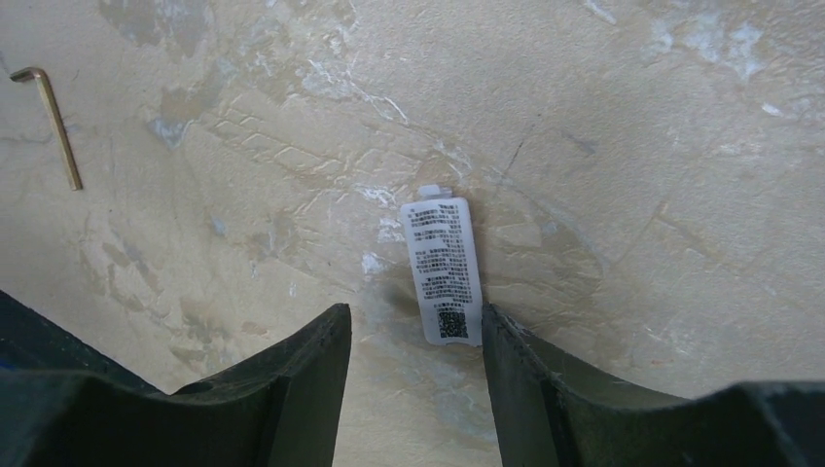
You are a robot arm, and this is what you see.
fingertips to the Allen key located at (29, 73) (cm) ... 22.4
